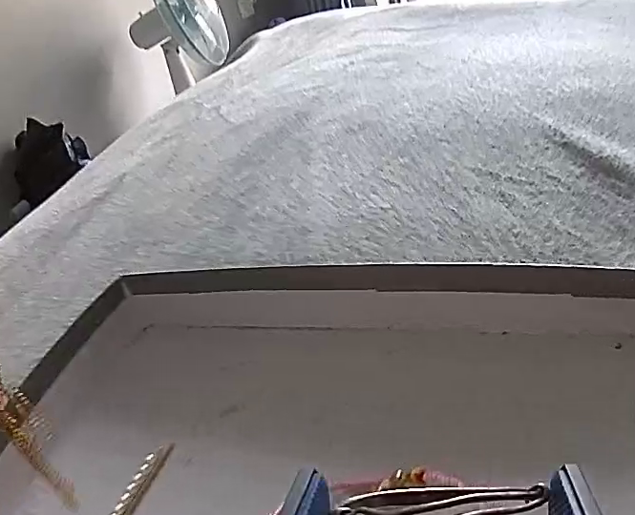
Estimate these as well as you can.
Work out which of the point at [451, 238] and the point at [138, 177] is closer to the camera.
the point at [451, 238]
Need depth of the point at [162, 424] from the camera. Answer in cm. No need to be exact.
about 27 cm
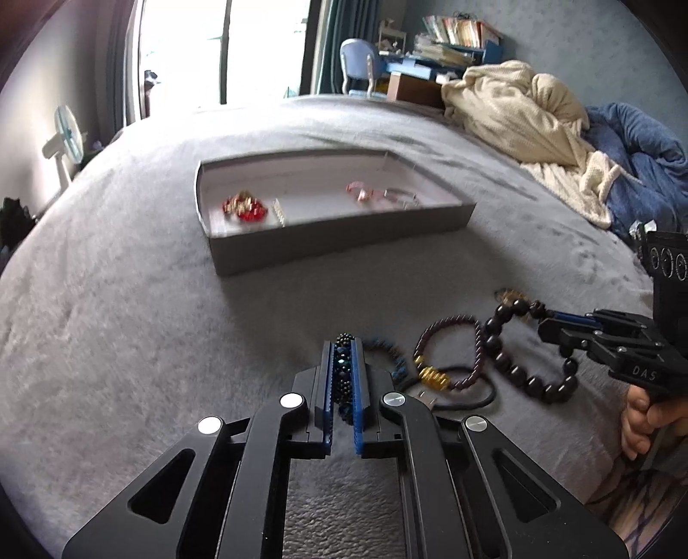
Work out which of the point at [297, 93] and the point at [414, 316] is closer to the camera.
the point at [414, 316]
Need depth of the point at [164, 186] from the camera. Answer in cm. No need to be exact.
about 29 cm
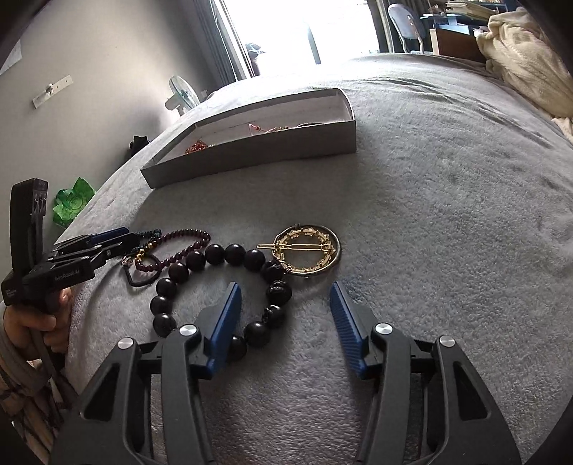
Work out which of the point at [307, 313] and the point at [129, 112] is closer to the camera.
the point at [307, 313]
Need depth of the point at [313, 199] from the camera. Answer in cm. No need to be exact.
about 18 cm
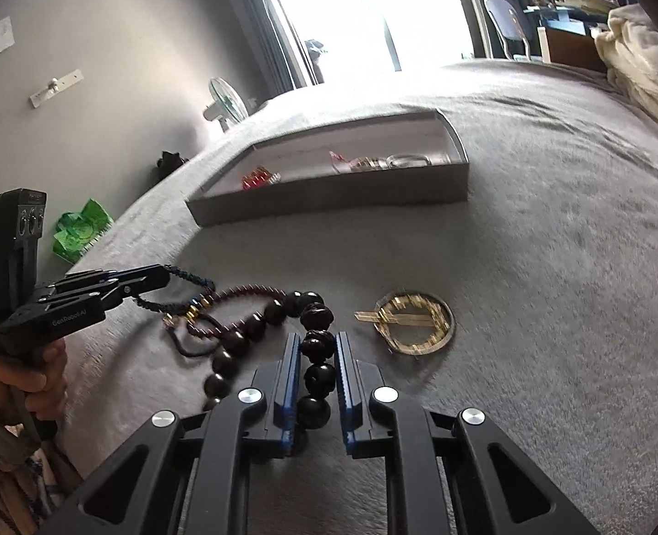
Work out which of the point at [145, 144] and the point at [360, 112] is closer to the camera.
the point at [360, 112]
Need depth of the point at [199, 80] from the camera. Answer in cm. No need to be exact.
about 161 cm
